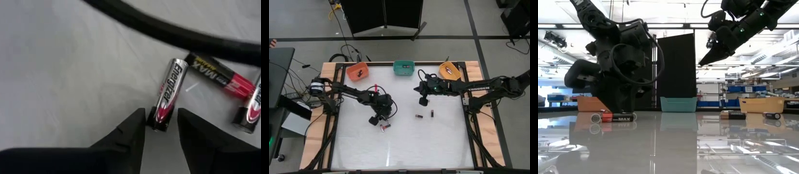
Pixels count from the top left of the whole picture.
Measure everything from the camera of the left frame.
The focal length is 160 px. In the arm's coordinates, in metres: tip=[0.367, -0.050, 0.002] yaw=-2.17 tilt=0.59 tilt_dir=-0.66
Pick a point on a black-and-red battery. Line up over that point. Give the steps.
Black-and-red battery: pixel (217, 76)
Spot straight below the gripper: (160, 115)
Offset right in the image ≈ 0.038 m
Offset up in the image ≈ 0.025 m
Image right, in the arm's axes = (cos(yaw), sin(yaw)) = (cos(-2.17), sin(-2.17)) = (-0.564, -0.826)
Image up, in the arm's axes = (-sin(yaw), cos(yaw)) = (0.826, -0.564)
Move = offset right × image right + offset up × image up = 0.038 × (-0.564, -0.826) + 0.025 × (0.826, -0.564) = (-0.001, -0.045) m
Target = tip + move = (0.367, -0.050) + (-0.001, -0.045) = (0.366, -0.095) m
Distance to move = √((-0.001)² + (-0.045)²) = 0.045 m
Lined up before the move (within 0.02 m)? 0.045 ≥ 0.02, so no
